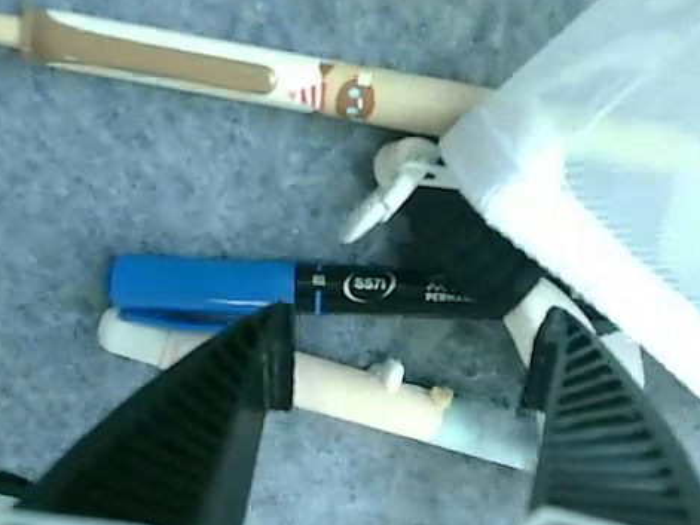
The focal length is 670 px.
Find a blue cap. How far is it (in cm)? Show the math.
Location: (182, 284)
Edge pixels: (108, 281), (293, 288)
Size in the image = sqrt((293 - 108)**2 + (288 - 281)**2) = 185 px
Actual size ~ 3.9 cm
Depth = focal length * actual size / size in the image = 670 * 3.9 / 185 = 14.1 cm
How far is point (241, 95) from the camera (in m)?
0.128
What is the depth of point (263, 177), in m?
0.142
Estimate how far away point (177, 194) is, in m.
0.144
